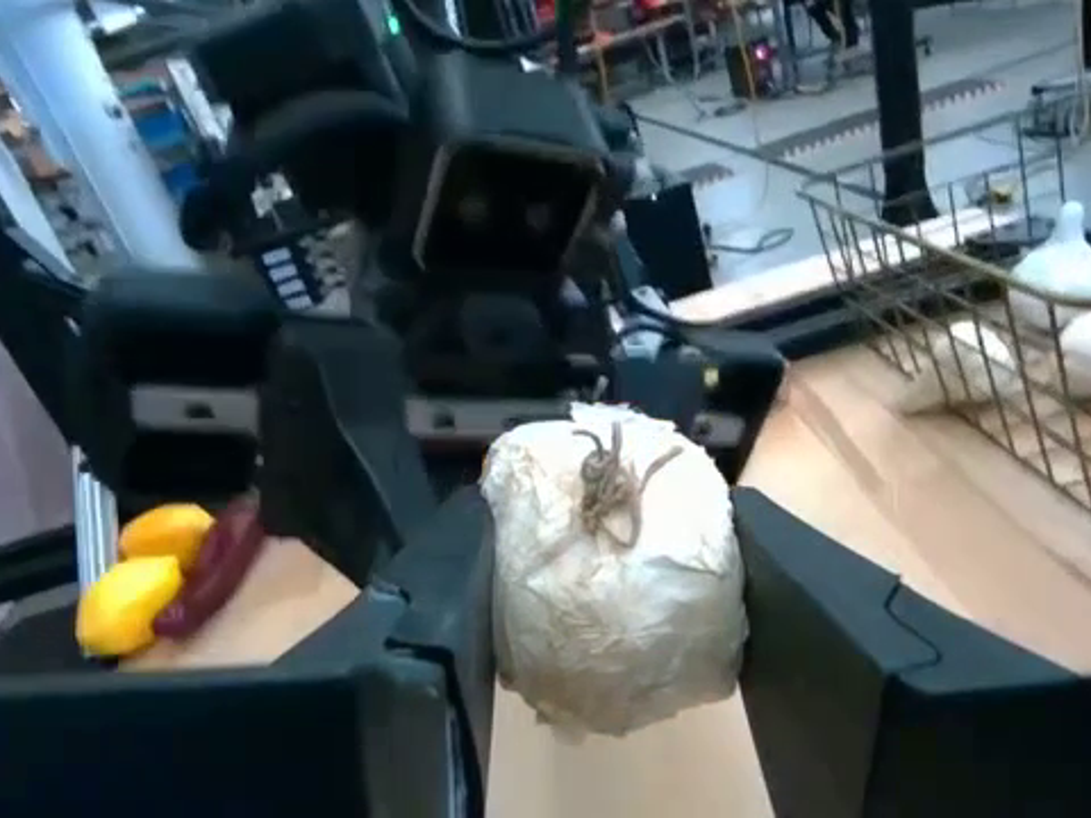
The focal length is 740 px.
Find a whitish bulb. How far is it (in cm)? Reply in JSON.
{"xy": [953, 382], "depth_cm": 42.3}
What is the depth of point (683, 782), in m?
0.28
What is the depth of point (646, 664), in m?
0.09
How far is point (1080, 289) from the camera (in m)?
0.45
